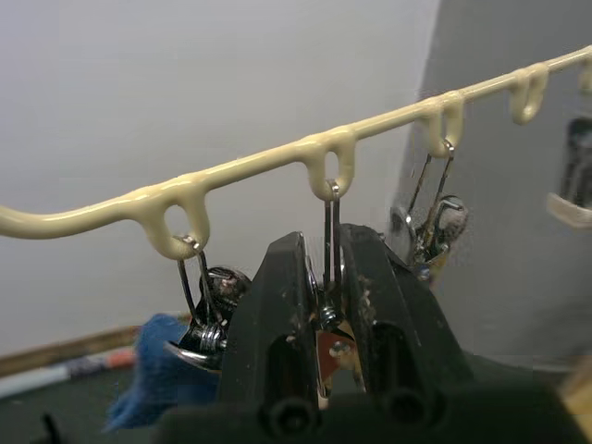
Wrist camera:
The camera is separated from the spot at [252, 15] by 63.8 centimeters.
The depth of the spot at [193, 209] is 9.5 centimeters.
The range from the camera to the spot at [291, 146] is 10.2 centimeters.
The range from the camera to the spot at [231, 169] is 9.8 centimeters.
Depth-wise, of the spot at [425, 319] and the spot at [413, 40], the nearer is the spot at [425, 319].
